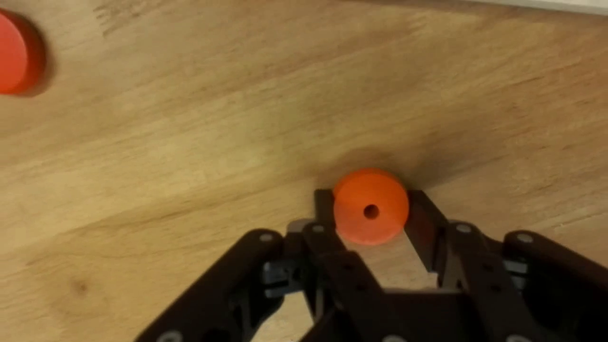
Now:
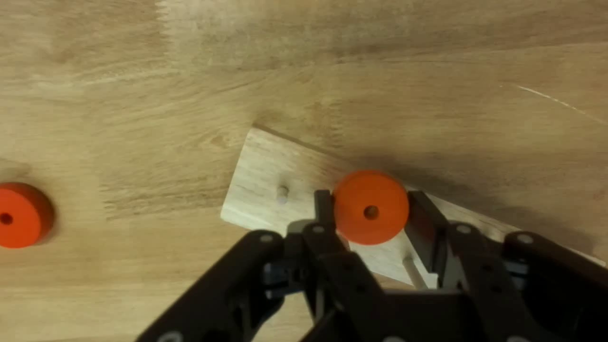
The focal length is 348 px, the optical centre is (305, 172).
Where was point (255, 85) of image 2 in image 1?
out of view
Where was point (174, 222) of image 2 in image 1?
[182, 15]
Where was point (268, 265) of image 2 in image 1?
on the gripper
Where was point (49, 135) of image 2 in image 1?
out of view
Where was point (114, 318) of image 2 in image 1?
[146, 178]
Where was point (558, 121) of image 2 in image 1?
out of view
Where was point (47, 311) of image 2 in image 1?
[69, 186]
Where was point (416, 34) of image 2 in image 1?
out of view
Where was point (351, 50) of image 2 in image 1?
out of view
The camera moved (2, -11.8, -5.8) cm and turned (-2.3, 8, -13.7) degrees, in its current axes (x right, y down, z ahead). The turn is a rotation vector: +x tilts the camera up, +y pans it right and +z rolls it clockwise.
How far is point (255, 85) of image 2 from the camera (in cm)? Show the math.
Same point in image 1: out of view, so can't triangulate
Estimated depth ≈ 18.0 cm
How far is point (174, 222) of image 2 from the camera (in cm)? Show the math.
Same point in image 1: (182, 15)
Lens distortion: small
Corrected for the turn = (182, 15) rotated by (2.3, -8, 13.7) degrees = (168, -44)
Shift in y = -44 - 222 = -266 px
Pixels from centre = -44 - 172 = -216 px
Depth = (focal length · move down - pixels from centre · move ahead) / shift = (348 · (-11.8) - (-216) · (-5.8)) / (-266) = (-4106.4 - 1252.8) / (-266) = -5359.2 / (-266) = 20.1 cm
